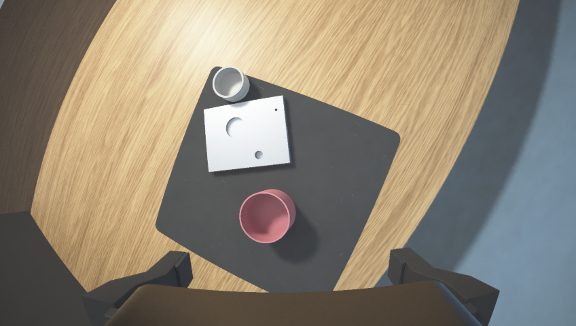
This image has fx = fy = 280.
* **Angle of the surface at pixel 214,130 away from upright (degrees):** 90
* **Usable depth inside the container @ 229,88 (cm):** 2.6
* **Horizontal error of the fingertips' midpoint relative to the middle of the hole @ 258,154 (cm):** 11.3
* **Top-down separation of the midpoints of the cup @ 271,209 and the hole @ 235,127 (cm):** 13.6
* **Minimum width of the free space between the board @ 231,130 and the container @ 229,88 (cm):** 0.5
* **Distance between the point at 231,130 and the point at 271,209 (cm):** 13.1
